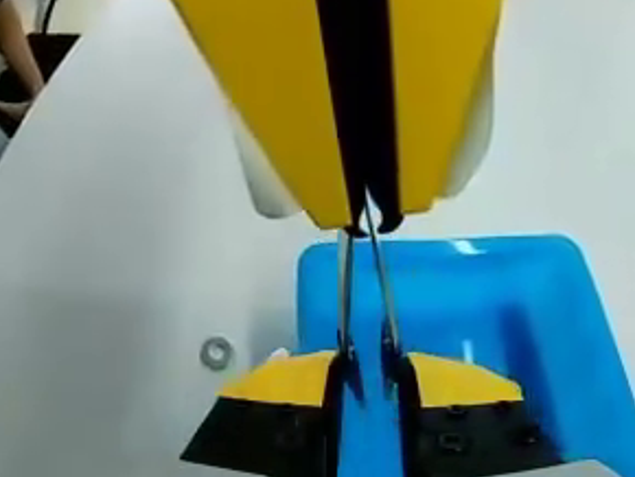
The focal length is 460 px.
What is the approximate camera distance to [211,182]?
0.265 metres

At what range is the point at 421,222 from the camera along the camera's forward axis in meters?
0.256

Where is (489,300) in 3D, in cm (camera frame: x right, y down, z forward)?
(8.2, 3.3, 21.3)

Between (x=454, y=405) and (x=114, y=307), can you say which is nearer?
(x=454, y=405)

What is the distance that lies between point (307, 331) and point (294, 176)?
121mm

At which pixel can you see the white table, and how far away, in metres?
(90, 272), 0.225 metres

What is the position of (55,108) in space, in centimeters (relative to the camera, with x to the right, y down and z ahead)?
(-19.9, -8.6, 29.8)

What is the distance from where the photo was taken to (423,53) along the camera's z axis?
47 mm

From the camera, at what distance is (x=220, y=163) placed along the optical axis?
10.83 inches

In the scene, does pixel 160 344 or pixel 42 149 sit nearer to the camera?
pixel 160 344

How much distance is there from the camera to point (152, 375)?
7.77 inches

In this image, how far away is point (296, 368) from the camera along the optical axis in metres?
0.101

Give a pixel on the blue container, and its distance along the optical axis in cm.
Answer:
(515,313), 21.3 cm

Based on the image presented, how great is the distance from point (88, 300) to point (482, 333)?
0.638 ft

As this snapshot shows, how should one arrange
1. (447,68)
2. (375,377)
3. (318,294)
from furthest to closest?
(375,377) → (318,294) → (447,68)

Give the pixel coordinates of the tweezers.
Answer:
(347, 285)

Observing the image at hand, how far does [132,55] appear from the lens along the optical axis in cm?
34.1

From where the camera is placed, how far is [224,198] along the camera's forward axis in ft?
0.850

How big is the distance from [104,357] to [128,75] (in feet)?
0.734

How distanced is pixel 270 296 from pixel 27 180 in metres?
0.178
